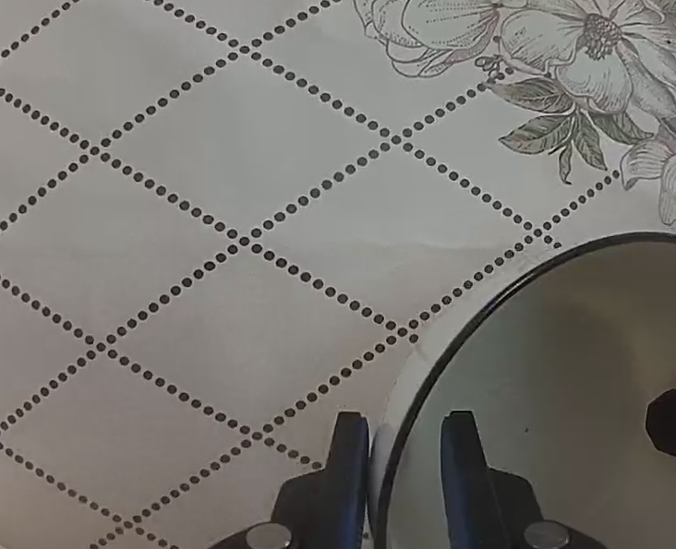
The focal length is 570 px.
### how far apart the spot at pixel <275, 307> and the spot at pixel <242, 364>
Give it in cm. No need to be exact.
2

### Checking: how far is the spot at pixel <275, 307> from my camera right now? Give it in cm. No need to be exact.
19

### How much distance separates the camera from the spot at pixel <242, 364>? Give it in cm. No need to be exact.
19

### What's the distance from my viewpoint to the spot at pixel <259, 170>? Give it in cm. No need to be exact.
19

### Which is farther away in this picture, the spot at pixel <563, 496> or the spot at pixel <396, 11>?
spot at pixel <396, 11>

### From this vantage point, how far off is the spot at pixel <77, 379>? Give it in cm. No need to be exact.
18

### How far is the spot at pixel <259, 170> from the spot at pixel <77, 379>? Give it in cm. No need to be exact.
10

